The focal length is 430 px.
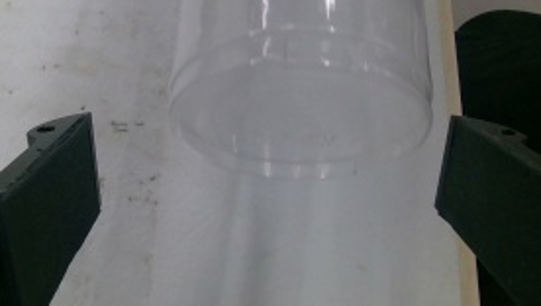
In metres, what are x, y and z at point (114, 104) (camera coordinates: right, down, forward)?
(-0.077, -0.024, 0.201)

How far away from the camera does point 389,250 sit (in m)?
0.201

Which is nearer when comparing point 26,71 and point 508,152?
point 508,152

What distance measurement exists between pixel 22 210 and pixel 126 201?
0.124 m

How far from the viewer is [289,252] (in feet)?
0.640

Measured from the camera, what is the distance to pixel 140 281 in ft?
0.600

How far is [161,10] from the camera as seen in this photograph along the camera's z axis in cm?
21.7

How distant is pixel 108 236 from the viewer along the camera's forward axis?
7.31 inches

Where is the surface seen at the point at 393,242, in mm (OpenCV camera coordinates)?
(55, 40, 203)

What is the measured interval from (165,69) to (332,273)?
0.125 meters

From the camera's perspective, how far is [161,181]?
19.5cm

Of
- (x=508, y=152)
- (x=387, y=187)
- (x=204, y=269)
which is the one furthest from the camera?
(x=387, y=187)

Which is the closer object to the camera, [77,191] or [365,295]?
[77,191]

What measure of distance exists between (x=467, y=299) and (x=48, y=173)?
189 mm

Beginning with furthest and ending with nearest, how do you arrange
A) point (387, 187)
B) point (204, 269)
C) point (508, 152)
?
point (387, 187) → point (204, 269) → point (508, 152)

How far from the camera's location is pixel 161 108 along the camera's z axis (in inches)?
8.02

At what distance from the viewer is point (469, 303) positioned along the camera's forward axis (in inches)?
7.92

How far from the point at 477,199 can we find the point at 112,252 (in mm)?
148

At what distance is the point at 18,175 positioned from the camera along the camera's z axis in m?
0.072

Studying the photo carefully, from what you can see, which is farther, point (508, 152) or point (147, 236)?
point (147, 236)

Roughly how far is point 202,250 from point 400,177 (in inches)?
3.92

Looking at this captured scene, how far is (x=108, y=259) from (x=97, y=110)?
71mm

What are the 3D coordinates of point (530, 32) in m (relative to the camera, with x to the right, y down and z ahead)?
(0.256, -0.120, 0.440)
